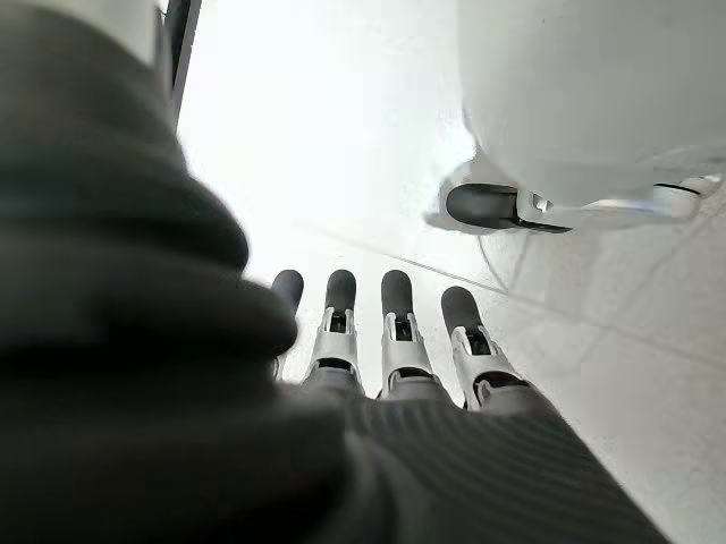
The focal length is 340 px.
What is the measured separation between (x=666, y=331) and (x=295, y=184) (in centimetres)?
62.8

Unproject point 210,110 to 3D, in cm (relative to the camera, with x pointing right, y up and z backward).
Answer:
(-22.2, 29.7, -59.9)

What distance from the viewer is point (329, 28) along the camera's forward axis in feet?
1.606

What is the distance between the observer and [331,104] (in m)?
0.537

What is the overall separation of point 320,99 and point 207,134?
0.227m

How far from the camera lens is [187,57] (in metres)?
0.571

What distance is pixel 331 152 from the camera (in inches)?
22.34

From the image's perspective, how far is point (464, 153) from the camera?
0.506 m

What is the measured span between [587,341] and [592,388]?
0.080m

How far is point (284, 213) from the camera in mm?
617

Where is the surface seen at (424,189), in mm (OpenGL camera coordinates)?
(146, 141, -544)

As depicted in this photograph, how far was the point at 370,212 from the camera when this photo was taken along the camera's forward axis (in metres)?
0.579

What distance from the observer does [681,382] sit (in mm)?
503

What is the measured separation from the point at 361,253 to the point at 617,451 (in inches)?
21.11

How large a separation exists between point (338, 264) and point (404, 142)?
0.231 meters

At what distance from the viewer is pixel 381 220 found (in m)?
0.577

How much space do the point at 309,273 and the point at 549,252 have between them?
15.64 inches

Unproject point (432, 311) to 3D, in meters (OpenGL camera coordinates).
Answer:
(0.171, -0.061, -0.584)
